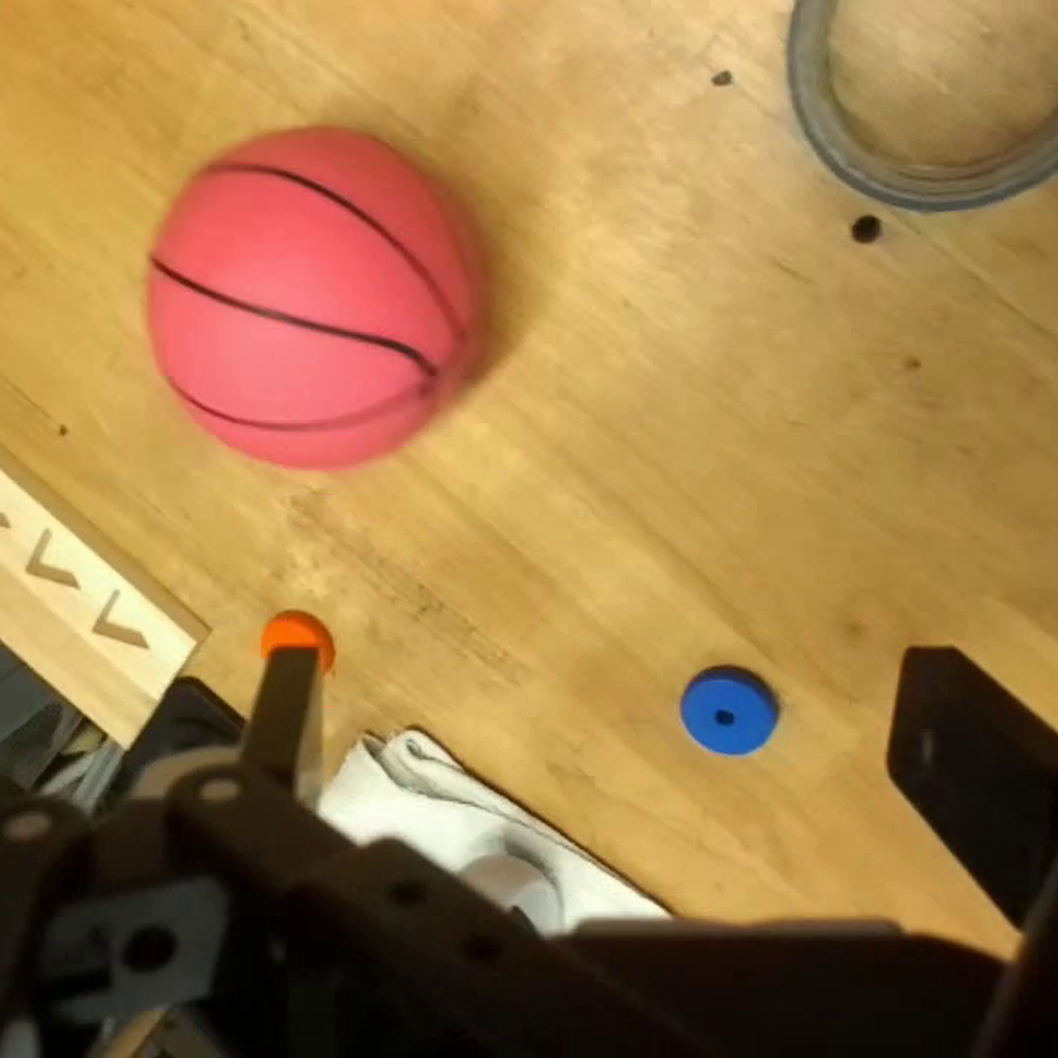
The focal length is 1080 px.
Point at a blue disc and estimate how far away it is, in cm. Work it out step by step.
Location: (728, 709)
Edges: (691, 682), (768, 740)
Size in pixels = √((768 - 691)² + (740 - 682)²) = 96 px
Actual size ≈ 3.9 cm
Depth = focal length · actual size / size in pixels = 1080 · 3.9 / 96 = 43.9 cm
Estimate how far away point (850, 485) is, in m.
0.40
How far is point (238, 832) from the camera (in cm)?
10.7
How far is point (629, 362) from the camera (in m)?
0.41
